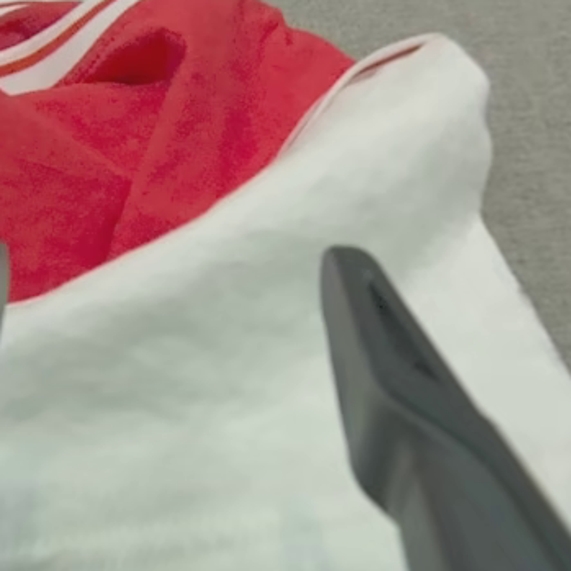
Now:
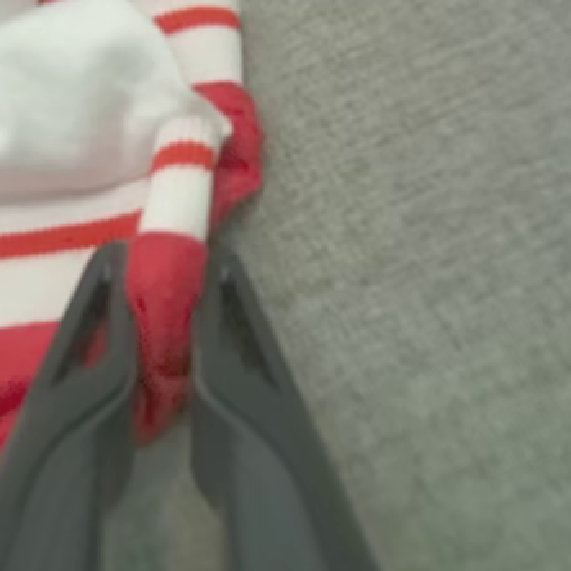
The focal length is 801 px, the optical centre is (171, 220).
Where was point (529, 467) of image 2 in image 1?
out of view
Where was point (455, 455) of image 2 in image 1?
out of view
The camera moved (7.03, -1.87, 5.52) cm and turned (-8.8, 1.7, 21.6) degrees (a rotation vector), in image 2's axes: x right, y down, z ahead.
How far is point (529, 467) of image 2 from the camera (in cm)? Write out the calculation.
In image 1: out of view, so can't triangulate
Depth ≈ 7.9 cm
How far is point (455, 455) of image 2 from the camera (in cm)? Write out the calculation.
In image 1: out of view, so can't triangulate
Depth ≈ 8.2 cm
